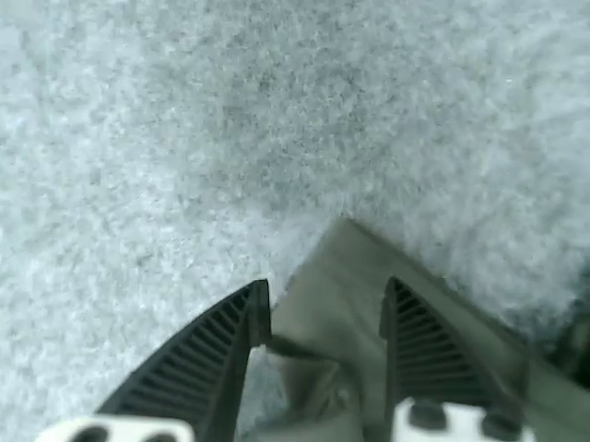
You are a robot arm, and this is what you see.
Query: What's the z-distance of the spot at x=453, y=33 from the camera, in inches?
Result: About 5.3 in from the camera.
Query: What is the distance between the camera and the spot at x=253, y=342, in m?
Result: The depth is 0.121 m.
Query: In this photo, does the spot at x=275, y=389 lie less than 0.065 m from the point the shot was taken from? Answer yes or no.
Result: No.
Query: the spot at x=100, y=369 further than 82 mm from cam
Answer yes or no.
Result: Yes.
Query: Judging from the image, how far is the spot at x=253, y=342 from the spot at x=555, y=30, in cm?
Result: Estimated: 13.6 cm.
